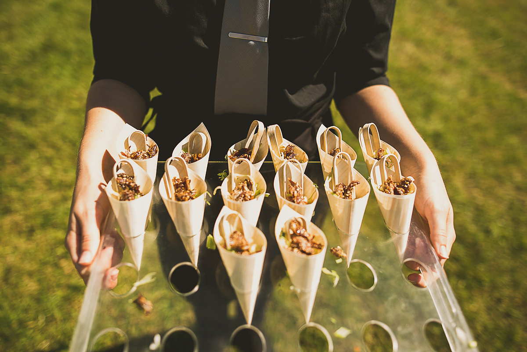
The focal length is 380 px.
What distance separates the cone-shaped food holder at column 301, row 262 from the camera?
37.2 centimeters
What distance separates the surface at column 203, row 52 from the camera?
47.2 centimeters
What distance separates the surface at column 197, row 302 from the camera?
39.3 centimeters
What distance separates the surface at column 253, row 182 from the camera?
44.1 centimeters
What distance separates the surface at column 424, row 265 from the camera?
43.4 centimeters
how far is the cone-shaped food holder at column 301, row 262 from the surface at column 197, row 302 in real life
11.6 centimeters
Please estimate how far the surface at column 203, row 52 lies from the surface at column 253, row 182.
17.4 centimeters
